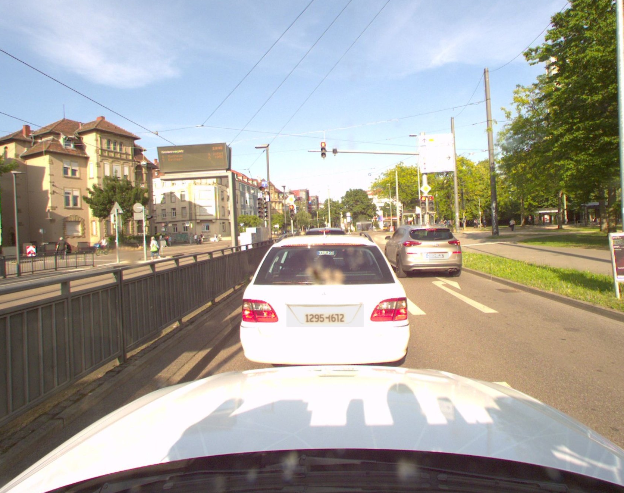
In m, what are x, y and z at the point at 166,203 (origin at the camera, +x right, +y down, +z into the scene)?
(-31.18, -9.22, 78.83)

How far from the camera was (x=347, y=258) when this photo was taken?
3.67 meters

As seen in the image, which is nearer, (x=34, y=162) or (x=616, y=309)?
(x=616, y=309)

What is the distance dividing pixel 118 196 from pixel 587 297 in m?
43.9

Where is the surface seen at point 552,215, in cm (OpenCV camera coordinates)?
(4791, -608, 6996)

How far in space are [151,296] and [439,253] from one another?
27.2 feet

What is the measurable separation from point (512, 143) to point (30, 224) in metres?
54.4

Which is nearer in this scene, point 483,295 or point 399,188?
point 483,295

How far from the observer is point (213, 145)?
8580mm

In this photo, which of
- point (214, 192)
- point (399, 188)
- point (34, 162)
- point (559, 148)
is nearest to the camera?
point (559, 148)

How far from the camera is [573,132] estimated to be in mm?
14081

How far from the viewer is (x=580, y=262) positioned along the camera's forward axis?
11062mm

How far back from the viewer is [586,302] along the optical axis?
255 inches

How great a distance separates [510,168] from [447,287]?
17.1 meters

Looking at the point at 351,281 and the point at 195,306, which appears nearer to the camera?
the point at 351,281

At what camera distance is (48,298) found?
2.89m

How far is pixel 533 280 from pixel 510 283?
57 centimetres

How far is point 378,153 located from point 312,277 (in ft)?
54.8

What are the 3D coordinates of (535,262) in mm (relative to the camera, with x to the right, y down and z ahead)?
(7273, 493, 11550)

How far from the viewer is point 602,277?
8.03m

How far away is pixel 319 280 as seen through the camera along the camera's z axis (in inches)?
135

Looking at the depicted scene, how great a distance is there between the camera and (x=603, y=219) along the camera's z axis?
27990mm

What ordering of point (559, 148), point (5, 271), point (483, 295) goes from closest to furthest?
point (483, 295), point (559, 148), point (5, 271)
